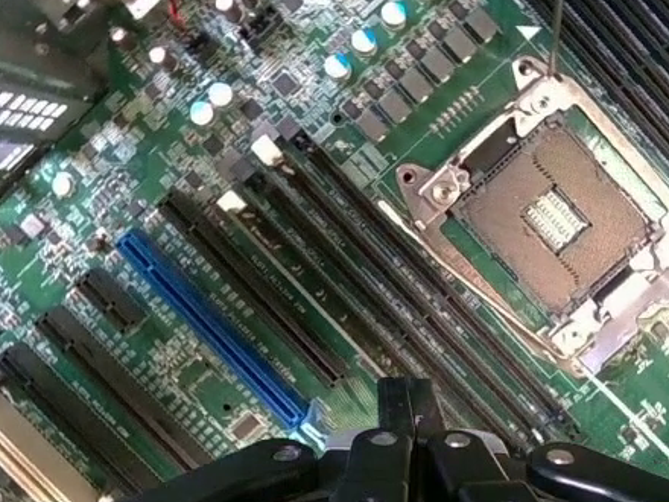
Looking at this photo, what's the depth of the open CPU socket @ (561, 212)?
21.1 centimeters

Give me the depth of the point at (12, 266).
22.5 centimeters

Between the point at (313, 428) and the point at (575, 495), which is further from where the shot was taken?
the point at (313, 428)

What's the range from the camera to the point at (624, 88)?
20.2 centimeters

Judging from the image, how far is the point at (493, 212) from the open CPU socket @ (561, 212)?
2.5 centimeters

Tell me the distance between the camera and the point at (504, 400).
21.6 centimeters

Distance of the point at (493, 212) from the lens?
21.1 centimeters

